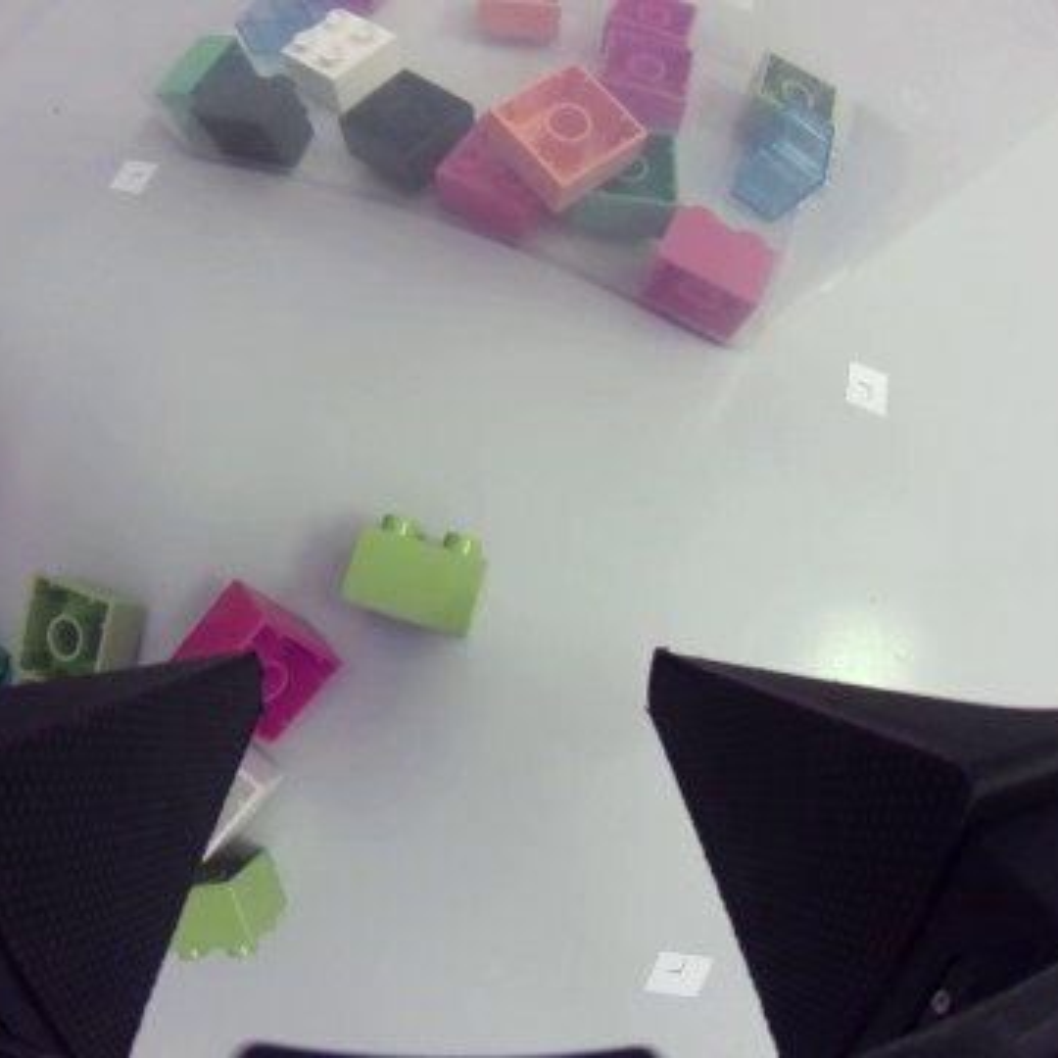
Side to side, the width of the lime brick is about 0.021 meters.
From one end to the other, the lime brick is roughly 0.032 meters.
